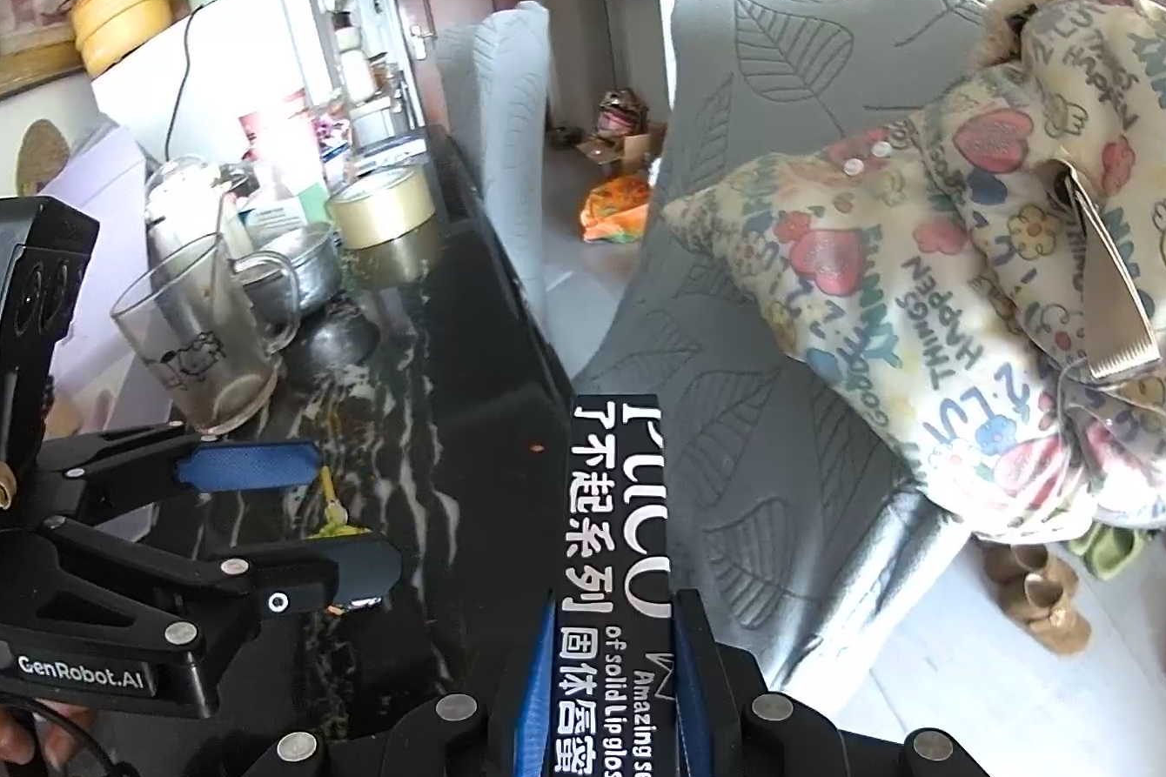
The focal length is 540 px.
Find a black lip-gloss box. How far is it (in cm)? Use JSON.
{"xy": [613, 738], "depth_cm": 9.6}
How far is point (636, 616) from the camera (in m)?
0.112
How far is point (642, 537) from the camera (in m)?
0.125
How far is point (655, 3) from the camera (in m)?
1.384
